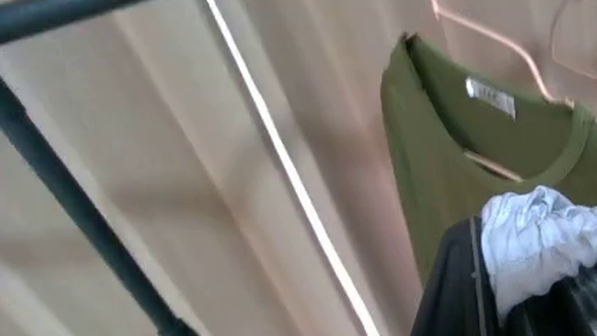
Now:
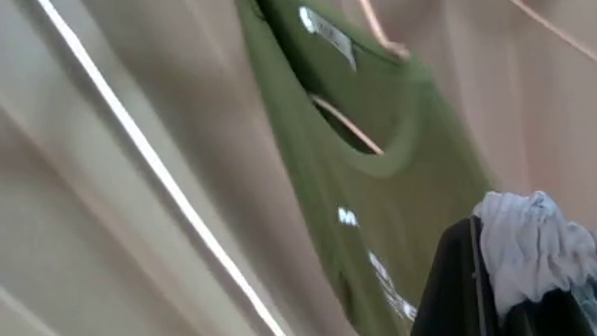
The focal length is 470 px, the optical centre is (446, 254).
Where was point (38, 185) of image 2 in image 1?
[217, 225]
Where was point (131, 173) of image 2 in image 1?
[289, 214]
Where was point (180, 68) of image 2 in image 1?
[336, 132]
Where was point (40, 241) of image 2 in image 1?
[212, 270]
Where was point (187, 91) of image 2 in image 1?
[339, 149]
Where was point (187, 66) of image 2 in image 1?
[341, 130]
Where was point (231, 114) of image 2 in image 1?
[369, 167]
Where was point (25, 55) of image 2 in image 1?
[232, 126]
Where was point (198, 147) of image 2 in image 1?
[343, 193]
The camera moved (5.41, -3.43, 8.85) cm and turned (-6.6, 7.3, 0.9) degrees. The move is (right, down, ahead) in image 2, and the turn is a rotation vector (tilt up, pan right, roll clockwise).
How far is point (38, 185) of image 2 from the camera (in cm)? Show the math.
Match in image 1: (217, 225)
Lens distortion: small
Corrected for the turn = (217, 225) rotated by (6.6, -7.3, -0.9) degrees = (133, 170)
Shift in x = 133 − 38 = 95 px
Pixels from centre = 133 − 446 = -313 px
Depth = (focal length × move right − pixels from centre × move ahead) / shift = (470 × 5.41 − (-313) × 8.85) / 95 = (2542.7 − (-2770.05)) / 95 = 5312.75 / 95 = 55.9 cm
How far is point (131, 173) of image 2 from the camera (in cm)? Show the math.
Match in image 1: (289, 214)
Lens distortion: small
Corrected for the turn = (289, 214) rotated by (6.6, -7.3, -0.9) degrees = (215, 158)
Shift in x = 215 − 131 = 84 px
Pixels from centre = 215 − 446 = -231 px
Depth = (focal length × move right − pixels from centre × move ahead) / shift = (470 × 5.41 − (-231) × 8.85) / 84 = (2542.7 − (-2044.35)) / 84 = 4587.05 / 84 = 54.6 cm
